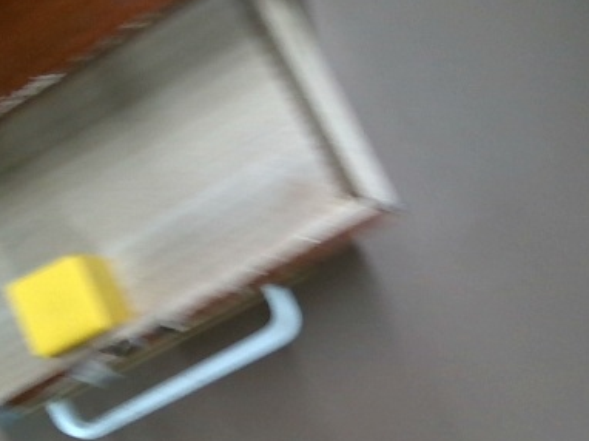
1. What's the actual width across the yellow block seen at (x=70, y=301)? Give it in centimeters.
6 cm
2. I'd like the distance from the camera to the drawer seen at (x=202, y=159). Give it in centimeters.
39 cm
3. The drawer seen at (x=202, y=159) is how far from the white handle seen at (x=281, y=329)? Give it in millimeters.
124 mm
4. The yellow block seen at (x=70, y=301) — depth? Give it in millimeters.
352 mm
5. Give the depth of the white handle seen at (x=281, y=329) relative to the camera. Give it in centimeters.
36 cm
